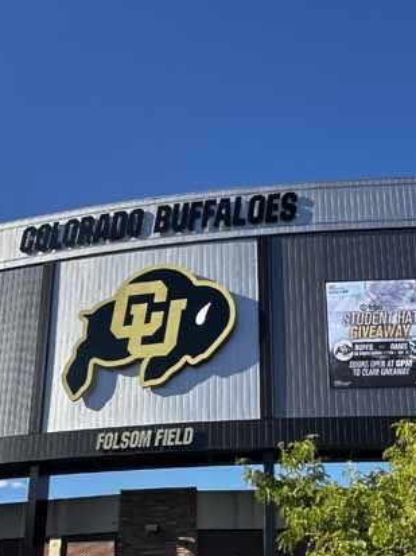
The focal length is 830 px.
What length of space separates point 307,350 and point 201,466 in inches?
224

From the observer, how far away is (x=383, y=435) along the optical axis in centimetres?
2695

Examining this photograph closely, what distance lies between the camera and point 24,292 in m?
33.7

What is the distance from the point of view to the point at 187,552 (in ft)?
93.2

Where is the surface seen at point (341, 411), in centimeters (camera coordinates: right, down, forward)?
(452, 451, 2776)

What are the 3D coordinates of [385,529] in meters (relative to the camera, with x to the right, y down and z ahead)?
(1.99, 2.80, 9.03)

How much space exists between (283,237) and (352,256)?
8.78 ft

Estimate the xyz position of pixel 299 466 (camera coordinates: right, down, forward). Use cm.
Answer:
(119, 244, 1056)

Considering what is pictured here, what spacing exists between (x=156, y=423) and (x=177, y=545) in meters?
4.46

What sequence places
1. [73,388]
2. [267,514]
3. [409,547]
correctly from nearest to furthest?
[409,547], [267,514], [73,388]

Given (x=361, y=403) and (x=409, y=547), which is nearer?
(x=409, y=547)

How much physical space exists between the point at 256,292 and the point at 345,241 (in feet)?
12.6

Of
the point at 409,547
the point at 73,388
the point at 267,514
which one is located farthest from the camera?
the point at 73,388

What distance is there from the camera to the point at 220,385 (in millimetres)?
29154

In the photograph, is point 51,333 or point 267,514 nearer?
point 267,514

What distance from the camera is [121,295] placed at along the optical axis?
32094 mm

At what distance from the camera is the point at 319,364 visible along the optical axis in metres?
28.7

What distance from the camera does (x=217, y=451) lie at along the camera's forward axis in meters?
27.9

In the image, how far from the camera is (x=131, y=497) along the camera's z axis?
97.8 feet

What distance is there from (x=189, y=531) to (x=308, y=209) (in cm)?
1284

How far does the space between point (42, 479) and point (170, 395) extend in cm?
575

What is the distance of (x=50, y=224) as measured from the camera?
3480 cm

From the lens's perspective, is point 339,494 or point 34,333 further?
point 34,333
